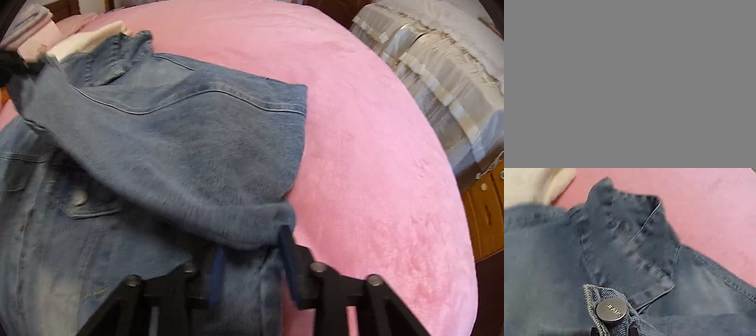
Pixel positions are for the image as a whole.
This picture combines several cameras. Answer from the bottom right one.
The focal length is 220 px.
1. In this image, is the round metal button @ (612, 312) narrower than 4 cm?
Yes.
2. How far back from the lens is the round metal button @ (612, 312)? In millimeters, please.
Roughly 117 mm.
